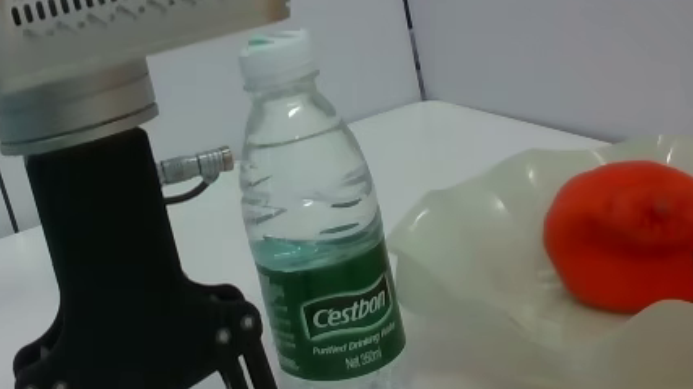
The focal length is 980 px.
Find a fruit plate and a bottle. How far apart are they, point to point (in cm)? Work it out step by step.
Fruit plate: at (523, 297), depth ≈ 51.3 cm
Bottle: at (322, 232), depth ≈ 41.7 cm
Difference in the image plane ≈ 12.3 cm
Depth difference = 51.3 − 41.7 = 9.6 cm
Straight-line distance = √(difference in the image plane² + depth difference²) = √(12.3² + 9.6²) = 15.6 cm
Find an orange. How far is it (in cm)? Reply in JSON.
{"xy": [635, 232], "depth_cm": 45.6}
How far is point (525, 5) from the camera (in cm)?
77.1
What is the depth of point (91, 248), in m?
0.332
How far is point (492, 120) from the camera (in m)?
0.840
